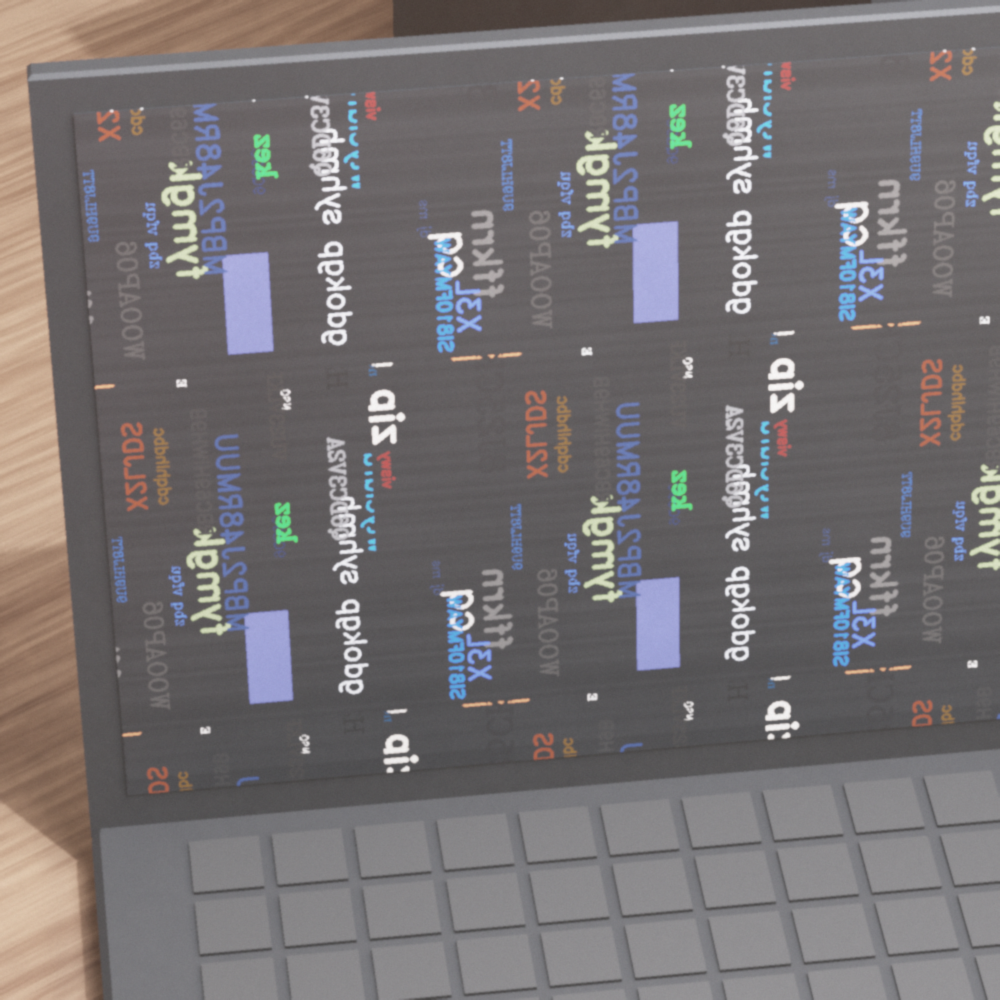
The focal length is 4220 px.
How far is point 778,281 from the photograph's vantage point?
0.922m

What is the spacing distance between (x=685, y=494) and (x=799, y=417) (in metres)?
0.031

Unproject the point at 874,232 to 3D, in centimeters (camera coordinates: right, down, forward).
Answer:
(8.2, -5.8, 91.9)

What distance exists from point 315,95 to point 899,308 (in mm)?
140

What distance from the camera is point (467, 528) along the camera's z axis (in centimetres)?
94.2

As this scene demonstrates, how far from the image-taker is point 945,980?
0.932 m

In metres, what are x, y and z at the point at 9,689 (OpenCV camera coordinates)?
(-0.119, 0.046, 1.020)

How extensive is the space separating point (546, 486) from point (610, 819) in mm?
84

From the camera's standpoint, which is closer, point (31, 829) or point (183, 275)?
point (183, 275)

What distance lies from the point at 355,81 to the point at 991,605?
200 millimetres

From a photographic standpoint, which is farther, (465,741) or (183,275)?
(465,741)

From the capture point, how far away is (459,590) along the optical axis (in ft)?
3.113

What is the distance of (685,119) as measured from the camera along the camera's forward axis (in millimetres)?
900

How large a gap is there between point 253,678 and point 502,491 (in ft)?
0.236

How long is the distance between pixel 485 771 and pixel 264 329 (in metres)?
0.127

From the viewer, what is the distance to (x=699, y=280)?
3.015 feet

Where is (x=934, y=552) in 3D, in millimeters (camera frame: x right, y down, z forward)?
(99, 12, 960)

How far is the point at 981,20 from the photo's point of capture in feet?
2.947

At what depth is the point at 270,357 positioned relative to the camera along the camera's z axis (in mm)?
915

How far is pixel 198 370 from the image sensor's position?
0.914 meters
